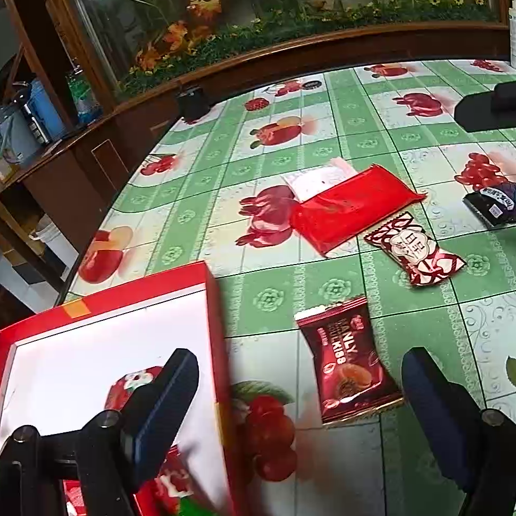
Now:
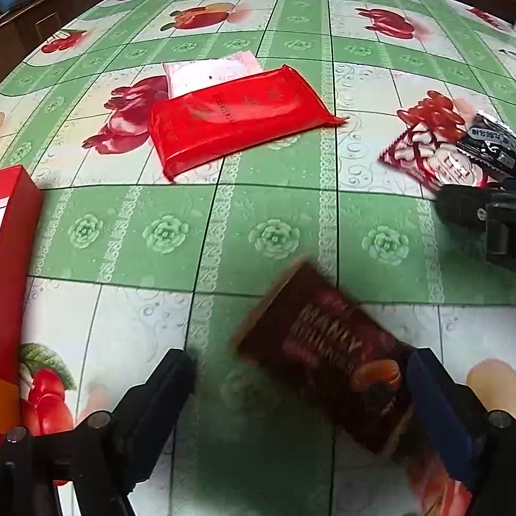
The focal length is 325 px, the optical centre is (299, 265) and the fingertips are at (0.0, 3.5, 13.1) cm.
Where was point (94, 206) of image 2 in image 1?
[270, 282]
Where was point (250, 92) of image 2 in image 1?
[357, 188]
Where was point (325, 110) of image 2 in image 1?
[411, 191]
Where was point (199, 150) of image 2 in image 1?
[339, 234]
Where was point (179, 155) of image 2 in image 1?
[326, 239]
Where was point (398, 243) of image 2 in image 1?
[483, 262]
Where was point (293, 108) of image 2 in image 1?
[390, 194]
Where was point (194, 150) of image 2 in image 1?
[336, 234]
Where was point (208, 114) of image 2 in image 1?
[337, 209]
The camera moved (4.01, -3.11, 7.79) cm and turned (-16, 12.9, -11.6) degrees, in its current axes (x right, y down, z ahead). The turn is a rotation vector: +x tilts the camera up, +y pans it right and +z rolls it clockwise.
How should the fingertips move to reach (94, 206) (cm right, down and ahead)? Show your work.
Same point in image 1: (270, 282)
Lens distortion: too large to triangulate
Depth by eye ≈ 14.8 cm
Right of the camera ≈ -11.1 cm
Down from the camera ≈ -3.2 cm
From the fingertips = (right, down, depth) − fingertips = (-11.1, -3.2, 14.8) − (0.0, 3.5, 13.1) = (-11.1, -6.7, 1.7) cm
Is that point where the fingertips would close? no
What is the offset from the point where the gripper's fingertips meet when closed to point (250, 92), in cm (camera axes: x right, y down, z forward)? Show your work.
Same point in image 1: (357, 188)
Lens distortion: too large to triangulate
Depth by eye ≈ 16.8 cm
Right of the camera ≈ -2.9 cm
Down from the camera ≈ -10.0 cm
From the fingertips = (right, down, depth) − fingertips = (-2.9, -10.0, 16.8) − (0.0, 3.5, 13.1) = (-2.9, -13.5, 3.7) cm
Is that point where the fingertips would close? no
